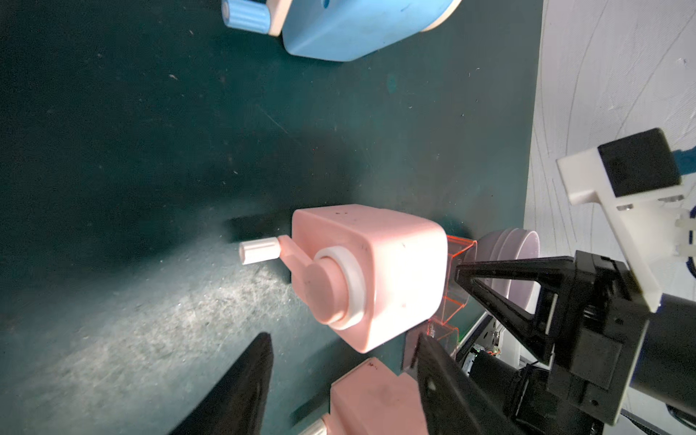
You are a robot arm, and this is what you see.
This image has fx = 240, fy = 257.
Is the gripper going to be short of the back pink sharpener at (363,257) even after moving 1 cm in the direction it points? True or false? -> True
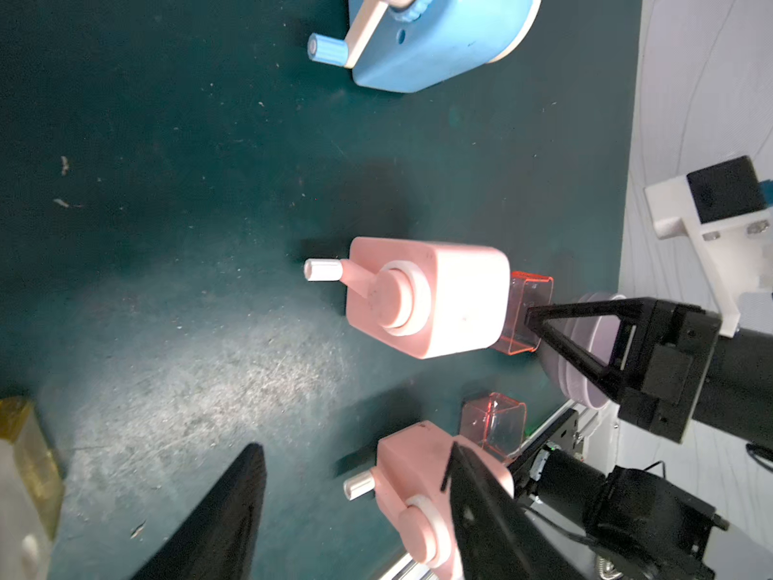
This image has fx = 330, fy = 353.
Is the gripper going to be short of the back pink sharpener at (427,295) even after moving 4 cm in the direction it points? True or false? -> True
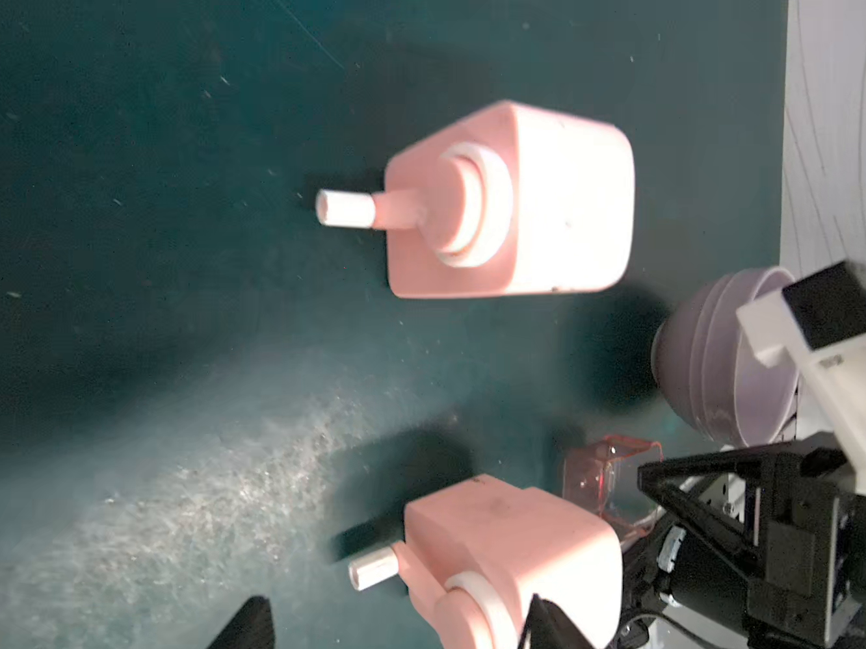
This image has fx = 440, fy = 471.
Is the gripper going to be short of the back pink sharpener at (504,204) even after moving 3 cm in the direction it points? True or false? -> True
